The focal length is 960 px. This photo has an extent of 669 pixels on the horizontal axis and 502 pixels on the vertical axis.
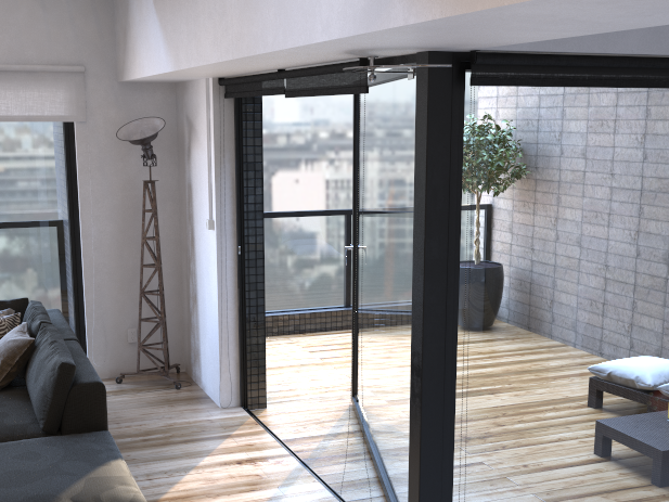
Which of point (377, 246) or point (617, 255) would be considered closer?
point (617, 255)

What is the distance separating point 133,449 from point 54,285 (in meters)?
1.80

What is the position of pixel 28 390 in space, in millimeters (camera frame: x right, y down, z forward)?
(-1605, 733, 4990)

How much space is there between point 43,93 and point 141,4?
116 centimetres

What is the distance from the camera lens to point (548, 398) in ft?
12.9

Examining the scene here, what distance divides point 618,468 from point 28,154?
172 inches

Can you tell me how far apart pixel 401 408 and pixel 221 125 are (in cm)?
238

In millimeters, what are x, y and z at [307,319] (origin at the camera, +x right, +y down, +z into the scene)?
(-238, 600, 8405)

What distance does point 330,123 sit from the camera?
1727 inches

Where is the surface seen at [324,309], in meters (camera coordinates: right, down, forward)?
(-0.09, 0.52, 8.54)

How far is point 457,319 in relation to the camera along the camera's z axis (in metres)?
3.69

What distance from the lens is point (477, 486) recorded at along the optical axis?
12.6 feet

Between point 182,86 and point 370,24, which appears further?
point 182,86

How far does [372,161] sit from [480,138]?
1.65 meters

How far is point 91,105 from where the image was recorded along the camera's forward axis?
6.54 m

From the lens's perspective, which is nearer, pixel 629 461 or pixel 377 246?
pixel 629 461

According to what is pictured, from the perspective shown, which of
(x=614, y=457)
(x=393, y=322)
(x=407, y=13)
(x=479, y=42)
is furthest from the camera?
(x=393, y=322)

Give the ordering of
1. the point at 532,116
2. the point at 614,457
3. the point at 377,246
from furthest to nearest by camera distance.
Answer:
the point at 377,246 > the point at 614,457 > the point at 532,116

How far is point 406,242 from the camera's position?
414cm

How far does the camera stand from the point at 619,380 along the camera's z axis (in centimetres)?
404

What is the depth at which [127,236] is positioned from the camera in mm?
6729

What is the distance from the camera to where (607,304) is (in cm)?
397

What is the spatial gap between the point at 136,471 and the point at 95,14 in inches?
124
